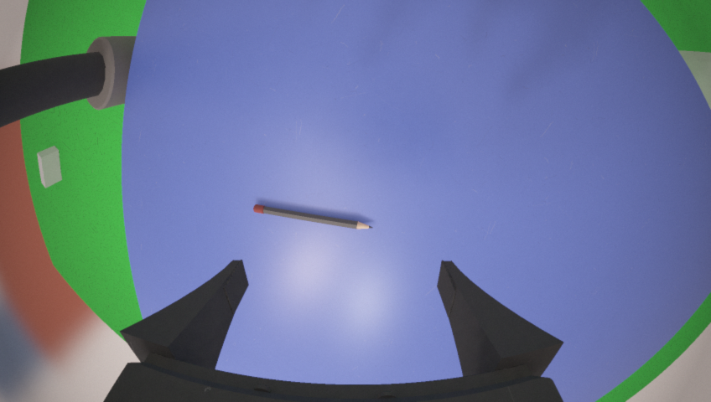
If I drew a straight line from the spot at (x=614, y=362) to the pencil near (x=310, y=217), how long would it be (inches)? Around 21.4 in.
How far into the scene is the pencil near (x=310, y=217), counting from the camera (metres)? Around 0.232 m.
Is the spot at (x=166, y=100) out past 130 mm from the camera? Yes.
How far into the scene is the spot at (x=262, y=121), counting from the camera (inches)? Around 8.3 in.
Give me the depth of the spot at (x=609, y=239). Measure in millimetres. Around 192 mm.
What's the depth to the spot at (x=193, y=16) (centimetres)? Around 17.9 cm.
